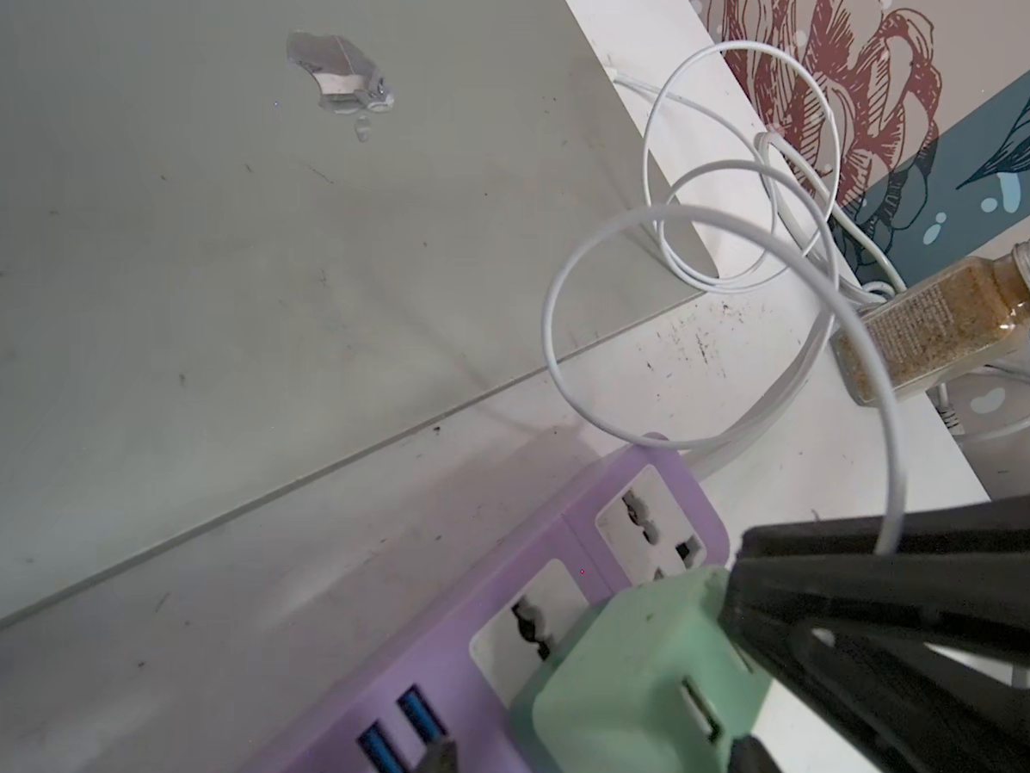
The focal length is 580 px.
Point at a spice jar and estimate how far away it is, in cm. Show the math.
Location: (962, 320)
Opposite edges: (951, 266), (995, 357)
Apparent span = √((995 - 951)² + (357 - 266)²) = 101 px
Physical span ≈ 5.3 cm
Distance = focal length · physical span / apparent span = 580 · 5.3 / 101 = 30.4 cm
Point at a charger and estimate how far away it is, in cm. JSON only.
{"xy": [646, 693], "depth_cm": 10.2}
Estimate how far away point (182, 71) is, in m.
0.153
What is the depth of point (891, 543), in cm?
10.0
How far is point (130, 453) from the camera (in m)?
0.119
